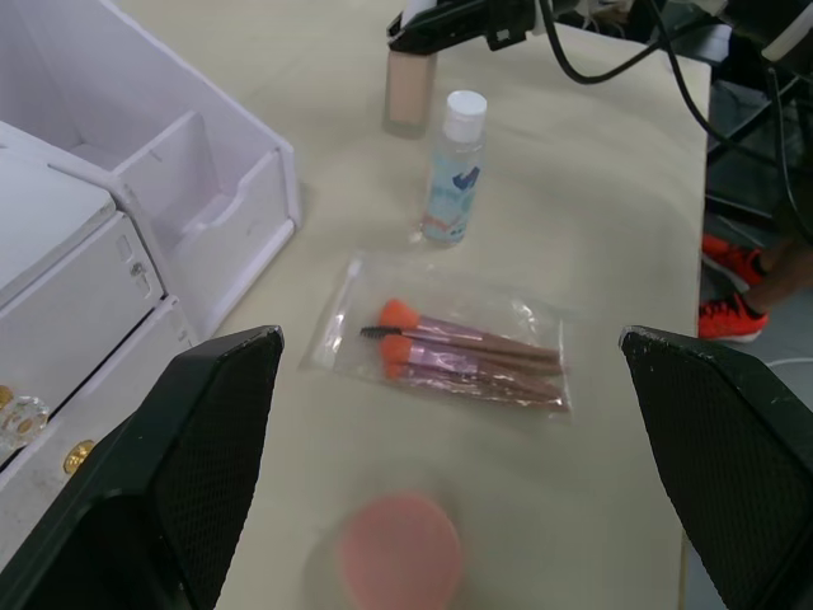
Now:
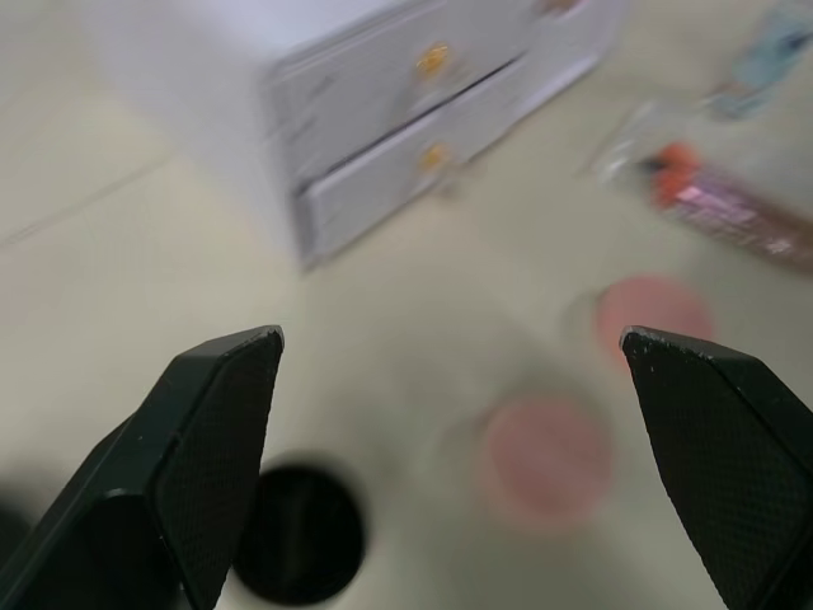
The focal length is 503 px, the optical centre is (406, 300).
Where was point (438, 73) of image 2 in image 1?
[17, 400]
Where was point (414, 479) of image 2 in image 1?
out of view
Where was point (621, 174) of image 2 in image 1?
[345, 352]
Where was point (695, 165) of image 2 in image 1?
[414, 321]
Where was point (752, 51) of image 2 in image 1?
[432, 192]
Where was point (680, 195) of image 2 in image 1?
[408, 358]
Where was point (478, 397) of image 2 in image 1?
out of view
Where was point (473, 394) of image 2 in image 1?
out of view
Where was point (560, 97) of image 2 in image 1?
[269, 271]
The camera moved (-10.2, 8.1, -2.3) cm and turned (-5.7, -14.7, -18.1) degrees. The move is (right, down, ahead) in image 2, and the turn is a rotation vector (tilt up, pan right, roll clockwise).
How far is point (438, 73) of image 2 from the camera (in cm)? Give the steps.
Same point in image 1: (17, 400)
Lens distortion: small
With the camera's turn undone = (17, 400) rotated by (5.7, 14.7, 18.1) degrees = (189, 250)
Parallax in x = 189 - 438 = -249 px
Pixels from centre = 189 - 406 = -217 px
Depth = (focal length * move right - pixels from centre * move ahead) / parallax = (503 * (-10.2) - (-217) * (-2.3)) / (-249) = (-5130.6 - 499.1) / (-249) = -5629.7 / (-249) = 22.6 cm
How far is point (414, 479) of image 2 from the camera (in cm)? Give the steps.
Same point in image 1: out of view, so can't triangulate
Depth ≈ 21.4 cm
